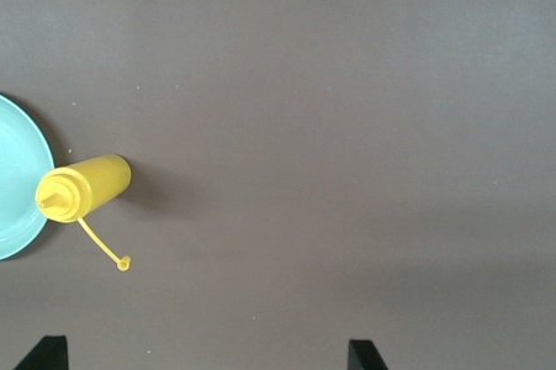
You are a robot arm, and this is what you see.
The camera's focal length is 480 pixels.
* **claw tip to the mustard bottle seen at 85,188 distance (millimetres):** 269
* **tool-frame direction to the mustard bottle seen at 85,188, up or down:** up
